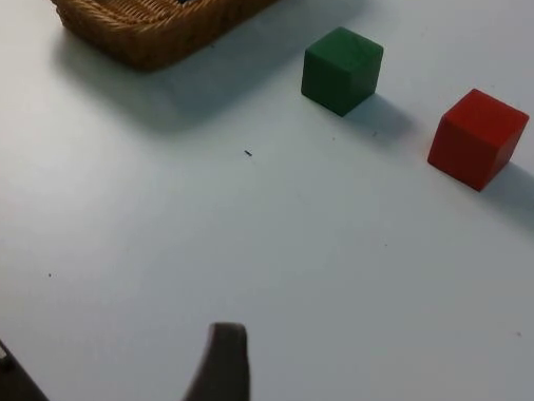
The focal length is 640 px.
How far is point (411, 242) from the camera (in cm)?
48.7
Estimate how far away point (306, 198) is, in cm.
51.8
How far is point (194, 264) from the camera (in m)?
0.478
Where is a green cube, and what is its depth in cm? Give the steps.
Pixel: (341, 72)
Edge pixels: (323, 105), (358, 34)
Size in the image = √((358 − 323)² + (105 − 34)²) = 79 px
True size ≈ 6.8 cm
Distance from the camera = focal length × true size ÷ size in the image = 640 × 6.8 ÷ 79 = 55.1 cm
